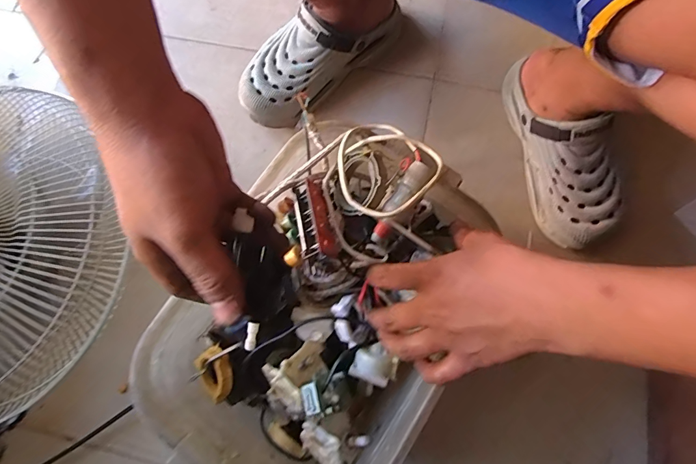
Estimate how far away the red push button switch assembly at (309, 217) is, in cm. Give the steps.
Edges: (309, 175), (332, 258)
Physical span: about 8.0 cm
Apparent span = sqrt((332 - 309)^2 + (258 - 175)^2) = 86 px
Focal length: about 410 px
Distance = focal length * physical span / apparent span = 410 * 8.0 / 86 = 38.1 cm
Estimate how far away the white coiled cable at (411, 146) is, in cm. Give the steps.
Edges: (336, 165), (444, 165)
Physical span: about 10.2 cm
Apparent span = 444 - 336 = 108 px
Distance = focal length * physical span / apparent span = 410 * 10.2 / 108 = 38.7 cm
